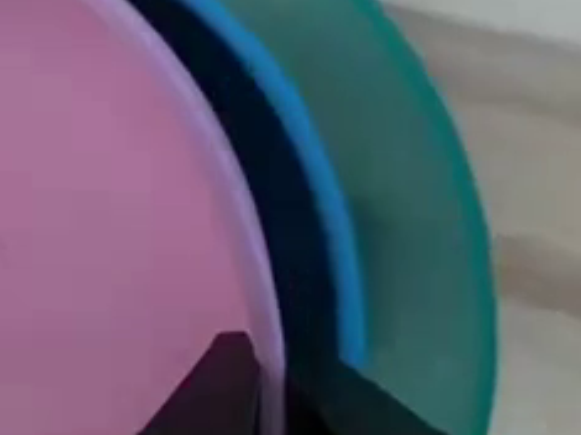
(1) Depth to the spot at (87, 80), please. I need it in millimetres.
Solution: ~118 millimetres
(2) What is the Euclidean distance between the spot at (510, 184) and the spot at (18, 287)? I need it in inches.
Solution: ~4.8 inches
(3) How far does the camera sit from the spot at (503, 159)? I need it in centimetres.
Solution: ~20.2 centimetres
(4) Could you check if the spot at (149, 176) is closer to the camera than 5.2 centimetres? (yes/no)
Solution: no
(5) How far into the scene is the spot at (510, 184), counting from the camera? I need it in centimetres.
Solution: ~20.2 centimetres
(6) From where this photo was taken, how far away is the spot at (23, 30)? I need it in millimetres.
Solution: ~116 millimetres
